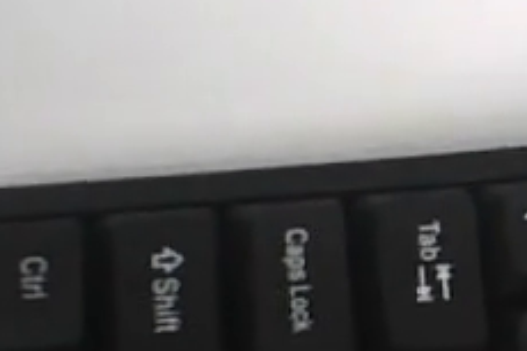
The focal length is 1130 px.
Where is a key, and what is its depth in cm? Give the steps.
Position in the image: (163, 251)
Opposite edges: (115, 347), (220, 342)
Size in the image = sqrt((220 - 115)^2 + (347 - 342)^2) = 105 px
Physical size: about 1.5 cm
Depth = focal length * physical size / size in the image = 1130 * 1.5 / 105 = 16.1 cm
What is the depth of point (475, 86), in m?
0.192
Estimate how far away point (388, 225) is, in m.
0.164
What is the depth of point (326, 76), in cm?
19.1
